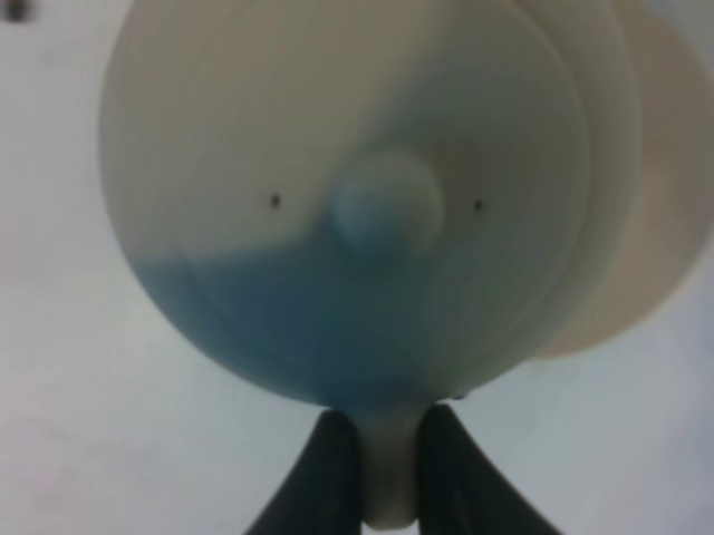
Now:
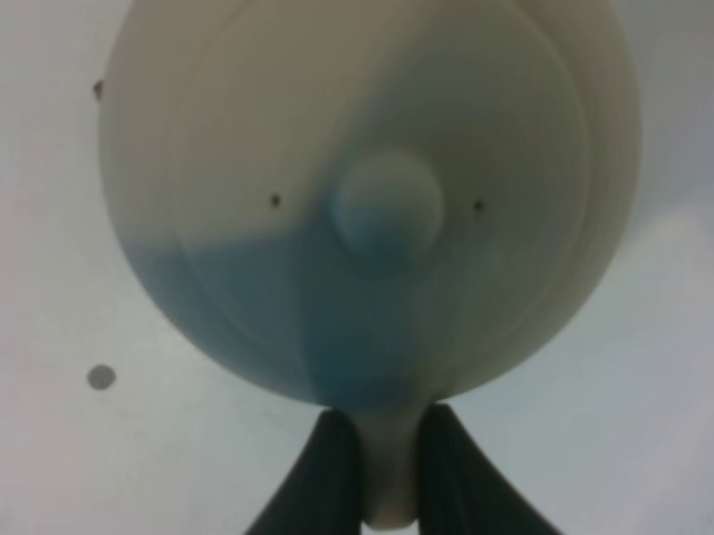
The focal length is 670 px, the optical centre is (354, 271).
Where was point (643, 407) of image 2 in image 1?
[690, 413]
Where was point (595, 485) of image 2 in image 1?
[641, 473]
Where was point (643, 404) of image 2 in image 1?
[691, 410]
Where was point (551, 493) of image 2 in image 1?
[605, 476]
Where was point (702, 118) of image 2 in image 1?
out of view
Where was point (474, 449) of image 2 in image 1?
on the gripper
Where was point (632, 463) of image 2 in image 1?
[673, 458]
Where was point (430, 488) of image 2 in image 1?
on the gripper
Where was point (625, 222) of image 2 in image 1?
[703, 261]
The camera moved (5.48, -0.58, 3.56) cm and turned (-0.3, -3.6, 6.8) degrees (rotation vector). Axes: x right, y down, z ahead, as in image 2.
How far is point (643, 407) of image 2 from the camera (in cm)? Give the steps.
Match in image 1: (690, 413)
Lens distortion: small
Corrected for the turn = (690, 413) rotated by (0.3, 3.6, -6.8) degrees = (759, 370)
Disparity in x = 759 - 643 = 116 px
Pixels from centre = 759 - 354 = 405 px
Depth = (focal length · move right - pixels from centre · move ahead) / disparity = (670 · 5.48 - 405 · 3.56) / 116 = (3671.6 - 1441.8) / 116 = 2229.8 / 116 = 19.2 cm
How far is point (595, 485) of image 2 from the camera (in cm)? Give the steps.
Match in image 1: (641, 473)
Lens distortion: small
Corrected for the turn = (641, 473) rotated by (0.3, 3.6, -6.8) degrees = (714, 436)
Disparity in x = 714 - 595 = 119 px
Pixels from centre = 714 - 354 = 360 px
Depth = (focal length · move right - pixels from centre · move ahead) / disparity = (670 · 5.48 - 360 · 3.56) / 119 = (3671.6 - 1281.6) / 119 = 2390 / 119 = 20.1 cm
